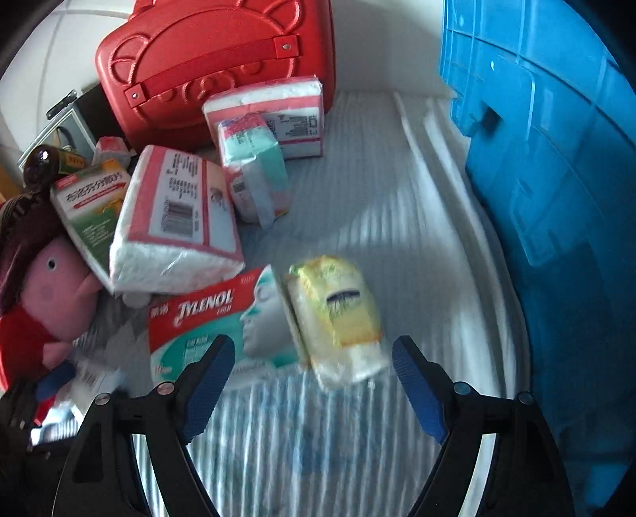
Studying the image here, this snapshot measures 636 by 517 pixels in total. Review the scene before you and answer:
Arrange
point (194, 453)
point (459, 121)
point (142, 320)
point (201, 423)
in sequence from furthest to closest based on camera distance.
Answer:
point (142, 320) > point (459, 121) > point (194, 453) > point (201, 423)

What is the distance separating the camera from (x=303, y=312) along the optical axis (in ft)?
0.458

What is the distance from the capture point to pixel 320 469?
11.0 cm

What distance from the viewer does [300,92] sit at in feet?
0.580

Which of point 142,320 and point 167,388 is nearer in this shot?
point 167,388

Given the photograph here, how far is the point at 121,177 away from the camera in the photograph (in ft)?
0.558

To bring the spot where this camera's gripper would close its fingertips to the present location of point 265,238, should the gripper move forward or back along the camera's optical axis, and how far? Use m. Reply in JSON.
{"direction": "forward", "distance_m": 0.064}

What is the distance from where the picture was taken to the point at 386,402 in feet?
0.417

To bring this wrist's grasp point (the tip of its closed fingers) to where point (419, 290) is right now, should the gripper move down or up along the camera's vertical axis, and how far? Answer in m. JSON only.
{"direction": "up", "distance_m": 0.023}

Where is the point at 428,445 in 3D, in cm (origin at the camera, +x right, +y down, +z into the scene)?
(7.0, 10.5, 10.9)

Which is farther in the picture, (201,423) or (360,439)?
(360,439)

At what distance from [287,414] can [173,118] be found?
314mm

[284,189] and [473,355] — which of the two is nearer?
[473,355]

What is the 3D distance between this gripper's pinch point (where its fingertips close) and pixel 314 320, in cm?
1.1

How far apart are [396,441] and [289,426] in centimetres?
6.5

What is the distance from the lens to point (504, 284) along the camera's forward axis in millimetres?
141

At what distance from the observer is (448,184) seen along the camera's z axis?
0.192m

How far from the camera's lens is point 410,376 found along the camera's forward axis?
84 mm

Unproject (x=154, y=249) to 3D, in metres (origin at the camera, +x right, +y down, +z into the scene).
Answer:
(-0.085, -0.012, 0.112)

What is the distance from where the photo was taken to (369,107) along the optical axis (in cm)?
30.4

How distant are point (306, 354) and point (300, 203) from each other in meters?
0.131

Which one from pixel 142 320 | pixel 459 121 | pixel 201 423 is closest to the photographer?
pixel 201 423

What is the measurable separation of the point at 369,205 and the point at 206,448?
0.738ft

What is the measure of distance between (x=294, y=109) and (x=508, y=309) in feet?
0.787

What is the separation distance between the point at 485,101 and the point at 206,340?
236mm

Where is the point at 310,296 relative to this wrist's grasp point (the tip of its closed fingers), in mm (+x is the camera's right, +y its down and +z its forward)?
(-3, -23, 11)

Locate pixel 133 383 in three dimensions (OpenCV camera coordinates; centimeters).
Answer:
(-14.1, 8.8, 13.9)
